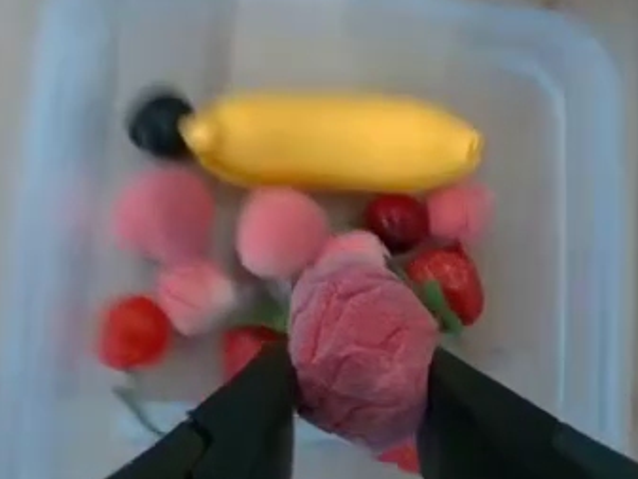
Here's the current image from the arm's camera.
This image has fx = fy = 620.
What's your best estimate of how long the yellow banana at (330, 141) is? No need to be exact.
approximately 0.10 m
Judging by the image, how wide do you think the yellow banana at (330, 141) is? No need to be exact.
approximately 0.03 m
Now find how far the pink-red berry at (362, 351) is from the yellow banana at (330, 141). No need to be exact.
approximately 0.12 m
